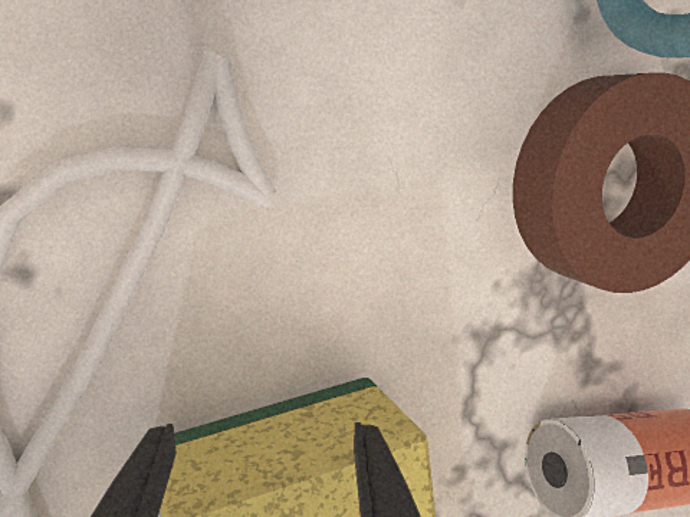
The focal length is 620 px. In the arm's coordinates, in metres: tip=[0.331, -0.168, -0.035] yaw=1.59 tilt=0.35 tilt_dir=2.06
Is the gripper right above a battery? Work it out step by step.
Battery: pixel (627, 463)
Going straight down, the gripper lands at: (220, 349)
Error right in the picture: about 0.124 m
Error up in the picture: about -0.044 m
Picture right, in the arm's axes = (cos(yaw), sin(yaw)) = (cos(1.59), sin(1.59)) = (-0.019, 1.000)
Picture up, in the arm's axes = (-sin(yaw), cos(yaw)) = (-1.000, -0.019)
Move = error right * picture right + error up * picture up = 0.124 * (-0.019, 1.000) + (-0.044) * (-1.000, -0.019) = (0.042, 0.125) m
Goal = tip + move = (0.331, -0.168) + (0.042, 0.125) = (0.373, -0.043) m
Length of the move = sqrt(0.042^2 + 0.125^2) = 0.132 m
Lined up (within 0.02 m)? 0.132 >= 0.02, so no
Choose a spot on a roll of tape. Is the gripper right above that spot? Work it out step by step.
Roll of tape: pixel (660, 194)
Going straight down, the gripper lands at: (220, 349)
Error right in the picture: about 0.145 m
Error up in the picture: about 0.038 m
Picture right, in the arm's axes = (cos(yaw), sin(yaw)) = (cos(1.59), sin(1.59)) = (-0.019, 1.000)
Picture up, in the arm's axes = (-sin(yaw), cos(yaw)) = (-1.000, -0.019)
Move = error right * picture right + error up * picture up = 0.145 * (-0.019, 1.000) + 0.038 * (-1.000, -0.019) = (-0.041, 0.144) m
Goal = tip + move = (0.331, -0.168) + (-0.041, 0.144) = (0.290, -0.024) m
Length of the move = sqrt((-0.041)^2 + 0.144^2) = 0.150 m
Lined up (within 0.02 m)? 0.150 >= 0.02, so no
